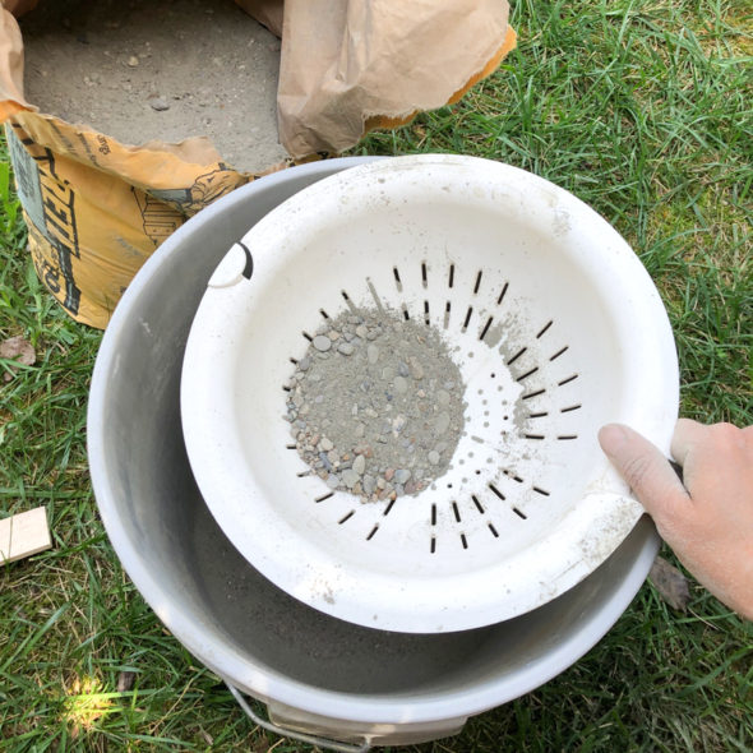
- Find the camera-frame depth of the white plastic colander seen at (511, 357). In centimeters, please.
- 68 cm or so.
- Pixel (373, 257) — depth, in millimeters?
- Its depth is about 670 mm.
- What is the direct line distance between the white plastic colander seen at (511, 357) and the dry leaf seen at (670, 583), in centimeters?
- Roughly 19 cm in a straight line.
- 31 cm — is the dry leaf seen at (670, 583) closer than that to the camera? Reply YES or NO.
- NO.
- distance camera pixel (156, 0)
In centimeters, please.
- About 82 cm from the camera.
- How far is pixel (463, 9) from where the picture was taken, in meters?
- About 0.65 m.
